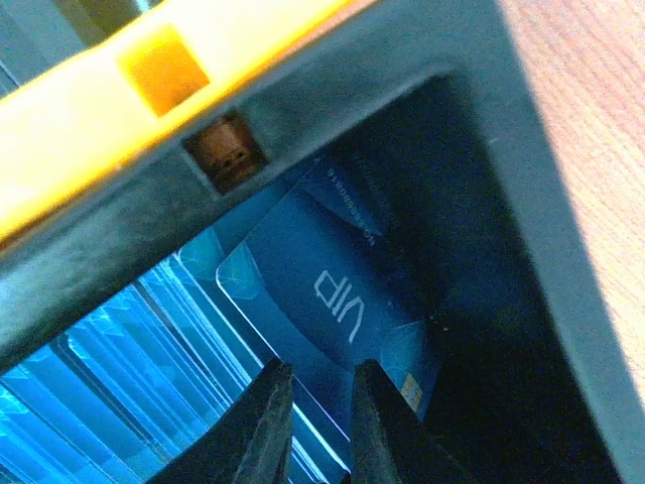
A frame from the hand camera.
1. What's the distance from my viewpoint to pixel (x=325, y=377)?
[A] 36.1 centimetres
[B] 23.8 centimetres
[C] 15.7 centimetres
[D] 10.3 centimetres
[D] 10.3 centimetres
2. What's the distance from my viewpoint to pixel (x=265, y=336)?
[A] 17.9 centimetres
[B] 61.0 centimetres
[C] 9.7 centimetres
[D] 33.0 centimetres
[C] 9.7 centimetres
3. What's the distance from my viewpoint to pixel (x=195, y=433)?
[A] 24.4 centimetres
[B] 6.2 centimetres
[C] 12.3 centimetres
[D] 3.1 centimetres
[C] 12.3 centimetres
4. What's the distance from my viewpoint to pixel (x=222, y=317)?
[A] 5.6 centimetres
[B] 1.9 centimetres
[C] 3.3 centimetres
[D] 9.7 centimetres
[D] 9.7 centimetres
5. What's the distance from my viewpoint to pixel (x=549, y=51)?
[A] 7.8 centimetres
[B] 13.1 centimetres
[B] 13.1 centimetres
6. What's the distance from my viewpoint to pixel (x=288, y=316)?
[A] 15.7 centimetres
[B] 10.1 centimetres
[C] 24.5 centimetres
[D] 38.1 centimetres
[B] 10.1 centimetres
